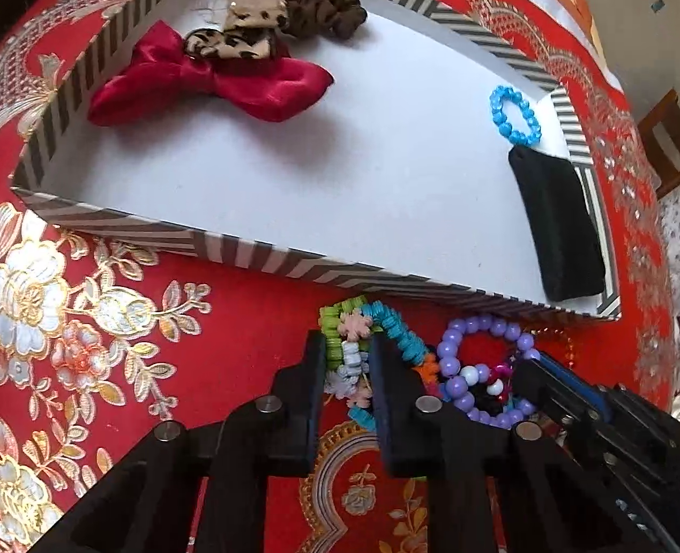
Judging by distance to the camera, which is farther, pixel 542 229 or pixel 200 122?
pixel 542 229

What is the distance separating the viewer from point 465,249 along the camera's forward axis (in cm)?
17.0

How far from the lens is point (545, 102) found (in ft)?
0.80

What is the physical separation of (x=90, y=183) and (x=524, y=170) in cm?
25.1

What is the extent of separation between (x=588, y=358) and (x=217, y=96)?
30.3cm

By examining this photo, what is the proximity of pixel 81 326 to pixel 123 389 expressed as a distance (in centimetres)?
3.1

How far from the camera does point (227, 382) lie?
0.12 metres

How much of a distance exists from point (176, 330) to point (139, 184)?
65mm

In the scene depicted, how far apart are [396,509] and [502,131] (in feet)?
0.83

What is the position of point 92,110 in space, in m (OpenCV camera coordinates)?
(-0.101, -0.066, 0.093)

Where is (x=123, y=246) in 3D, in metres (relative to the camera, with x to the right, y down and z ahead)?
(-0.090, -0.011, 0.116)

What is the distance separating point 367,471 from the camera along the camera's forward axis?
129 millimetres

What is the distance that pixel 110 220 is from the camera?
0.09 metres

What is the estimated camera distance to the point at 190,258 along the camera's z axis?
4.90 inches

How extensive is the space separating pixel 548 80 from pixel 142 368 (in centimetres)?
36.9

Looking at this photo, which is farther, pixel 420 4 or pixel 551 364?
pixel 420 4

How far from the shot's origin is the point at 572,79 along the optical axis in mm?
300

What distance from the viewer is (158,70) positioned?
0.361ft

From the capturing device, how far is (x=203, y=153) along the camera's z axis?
0.438 feet

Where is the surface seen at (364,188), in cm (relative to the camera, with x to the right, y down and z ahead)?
(1.2, -4.3, 15.7)

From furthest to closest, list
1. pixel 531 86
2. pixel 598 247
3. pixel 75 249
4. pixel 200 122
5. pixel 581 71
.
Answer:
pixel 581 71 > pixel 531 86 > pixel 598 247 > pixel 200 122 > pixel 75 249

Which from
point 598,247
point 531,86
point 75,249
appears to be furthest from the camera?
point 531,86

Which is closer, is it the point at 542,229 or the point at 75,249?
the point at 75,249
